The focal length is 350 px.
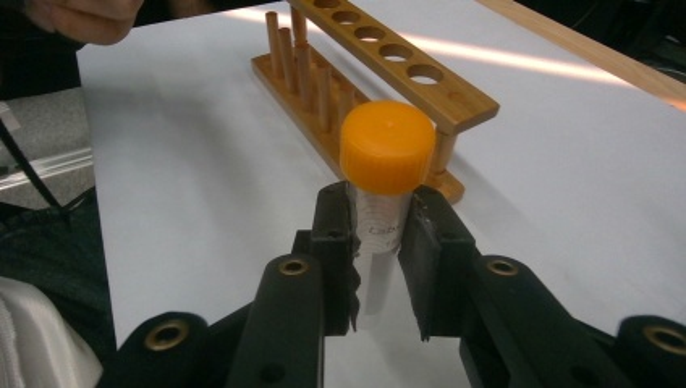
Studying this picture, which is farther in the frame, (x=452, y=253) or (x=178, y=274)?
(x=178, y=274)

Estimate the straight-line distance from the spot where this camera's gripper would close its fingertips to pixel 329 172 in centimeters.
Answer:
16.9

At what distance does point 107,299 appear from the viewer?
0.826ft

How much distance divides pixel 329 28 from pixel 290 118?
90 mm

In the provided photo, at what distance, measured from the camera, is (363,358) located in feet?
0.622

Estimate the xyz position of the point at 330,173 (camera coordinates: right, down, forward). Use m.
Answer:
(-0.009, -0.015, 0.277)

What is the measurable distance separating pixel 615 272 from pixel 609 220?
44mm

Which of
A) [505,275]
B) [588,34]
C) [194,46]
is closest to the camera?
[505,275]

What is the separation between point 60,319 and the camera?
231mm

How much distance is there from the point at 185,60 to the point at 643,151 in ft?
1.479

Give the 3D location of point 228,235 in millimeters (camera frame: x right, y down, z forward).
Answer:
(-77, 29, 240)

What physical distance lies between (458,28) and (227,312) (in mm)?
423

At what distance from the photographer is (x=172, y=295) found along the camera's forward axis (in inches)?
8.32

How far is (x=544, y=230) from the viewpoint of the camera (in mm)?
245

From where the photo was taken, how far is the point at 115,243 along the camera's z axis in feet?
0.771

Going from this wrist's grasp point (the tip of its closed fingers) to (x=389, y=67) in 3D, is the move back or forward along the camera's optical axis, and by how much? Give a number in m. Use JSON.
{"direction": "forward", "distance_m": 0.107}

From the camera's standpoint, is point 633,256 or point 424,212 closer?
point 424,212

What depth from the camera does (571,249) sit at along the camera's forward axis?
23.5 cm

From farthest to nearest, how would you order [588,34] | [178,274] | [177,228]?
[588,34]
[177,228]
[178,274]

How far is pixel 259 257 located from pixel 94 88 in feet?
0.895

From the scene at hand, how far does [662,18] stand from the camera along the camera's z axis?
1.282 metres

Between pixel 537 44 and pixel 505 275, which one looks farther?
pixel 537 44

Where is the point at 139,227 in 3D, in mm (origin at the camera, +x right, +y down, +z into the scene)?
(-141, 23, 243)

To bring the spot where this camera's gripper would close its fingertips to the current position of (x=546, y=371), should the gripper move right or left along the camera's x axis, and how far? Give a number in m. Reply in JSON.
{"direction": "right", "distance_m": 0.019}

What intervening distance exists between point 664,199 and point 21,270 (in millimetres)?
484

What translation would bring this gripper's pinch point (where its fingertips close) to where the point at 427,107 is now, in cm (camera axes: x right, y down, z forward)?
(4.0, -5.5, 8.7)

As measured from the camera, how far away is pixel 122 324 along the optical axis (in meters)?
0.200
